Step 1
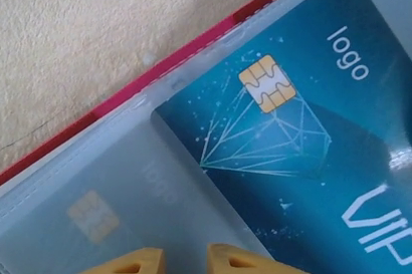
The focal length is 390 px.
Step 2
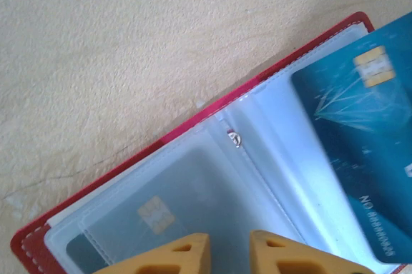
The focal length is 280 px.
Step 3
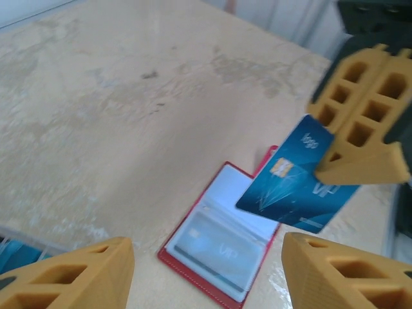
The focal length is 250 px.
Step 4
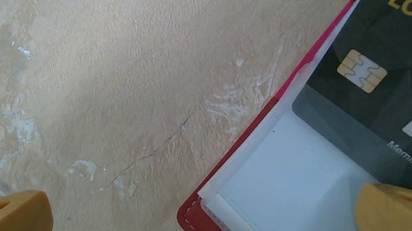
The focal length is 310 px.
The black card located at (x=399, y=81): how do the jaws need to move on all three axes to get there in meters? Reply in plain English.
Estimate: 0.057 metres to the right, 0.035 metres up and 0.010 metres forward.
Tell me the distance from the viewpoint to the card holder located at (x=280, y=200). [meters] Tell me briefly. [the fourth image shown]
Depth: 0.099 metres.
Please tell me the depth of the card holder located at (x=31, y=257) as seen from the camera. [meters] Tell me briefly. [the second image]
Roughly 0.091 metres.
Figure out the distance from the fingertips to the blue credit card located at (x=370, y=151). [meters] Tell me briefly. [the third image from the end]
Approximately 0.059 metres.
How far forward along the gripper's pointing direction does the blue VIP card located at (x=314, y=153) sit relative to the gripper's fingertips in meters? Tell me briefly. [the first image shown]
About 0.006 metres along the axis.
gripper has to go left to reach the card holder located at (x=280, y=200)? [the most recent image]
No.
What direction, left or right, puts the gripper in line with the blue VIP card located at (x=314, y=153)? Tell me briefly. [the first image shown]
Right.
